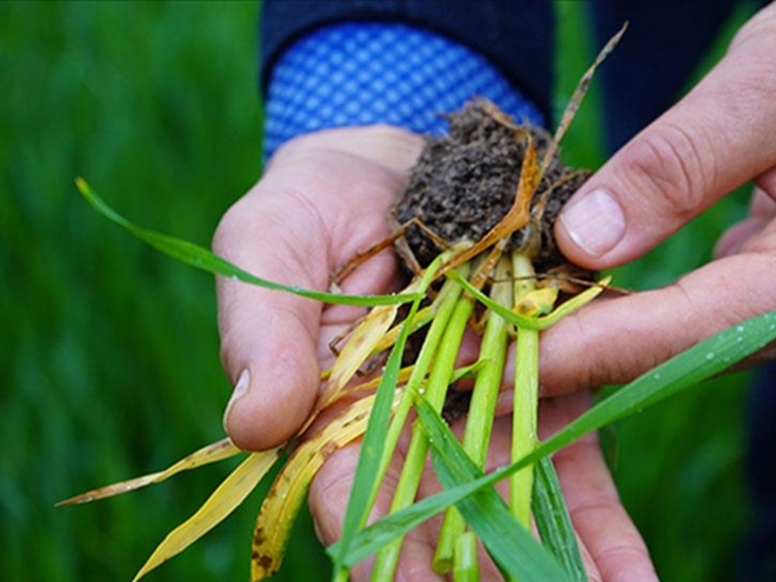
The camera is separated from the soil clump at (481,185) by 500 mm.
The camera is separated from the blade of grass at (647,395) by 403 mm.
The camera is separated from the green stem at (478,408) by 440 mm.
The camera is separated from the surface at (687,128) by 475 mm.
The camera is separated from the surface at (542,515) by 417 mm.
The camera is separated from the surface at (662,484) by 696 mm.
